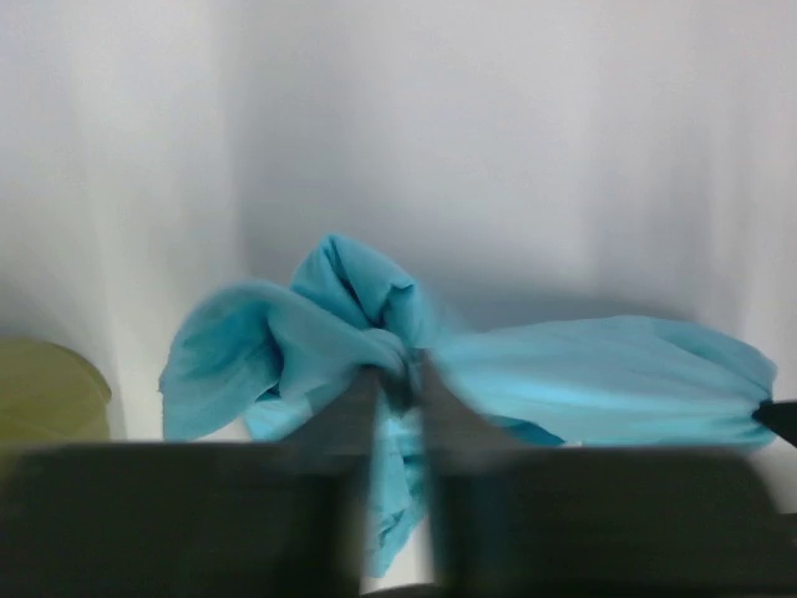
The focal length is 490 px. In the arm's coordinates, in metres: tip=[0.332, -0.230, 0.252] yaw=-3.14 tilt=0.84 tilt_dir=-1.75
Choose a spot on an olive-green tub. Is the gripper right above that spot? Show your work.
Olive-green tub: pixel (44, 393)
Going straight down, the gripper lands at: (340, 307)
Gap right in the picture ~ -0.179 m
Gap up in the picture ~ -0.042 m
Picture right, in the arm's axes = (cos(yaw), sin(yaw)) = (cos(-3.14), sin(-3.14)) = (-1.000, -0.002)
Picture up, in the arm's axes = (-sin(yaw), cos(yaw)) = (0.002, -1.000)
Move = gap right * picture right + gap up * picture up = -0.179 * (-1.000, -0.002) + (-0.042) * (0.002, -1.000) = (0.179, 0.042) m
Goal = tip + move = (0.332, -0.230) + (0.179, 0.042) = (0.511, -0.188) m
Length of the move = sqrt(0.179**2 + 0.042**2) = 0.184 m
Lined up (within 0.02 m)? 0.184 >= 0.02, so no
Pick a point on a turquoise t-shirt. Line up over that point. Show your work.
Turquoise t-shirt: pixel (598, 374)
Going straight down, the gripper lands at: (340, 307)
Gap right in the picture ~ 0.178 m
Gap up in the picture ~ -0.046 m
Picture right, in the arm's axes = (cos(yaw), sin(yaw)) = (cos(-3.14), sin(-3.14)) = (-1.000, -0.002)
Picture up, in the arm's axes = (-sin(yaw), cos(yaw)) = (0.002, -1.000)
Move = gap right * picture right + gap up * picture up = 0.178 * (-1.000, -0.002) + (-0.046) * (0.002, -1.000) = (-0.178, 0.046) m
Goal = tip + move = (0.332, -0.230) + (-0.178, 0.046) = (0.154, -0.184) m
Length of the move = sqrt((-0.178)**2 + 0.046**2) = 0.184 m
Already lined up (within 0.02 m)? 0.184 >= 0.02, so no
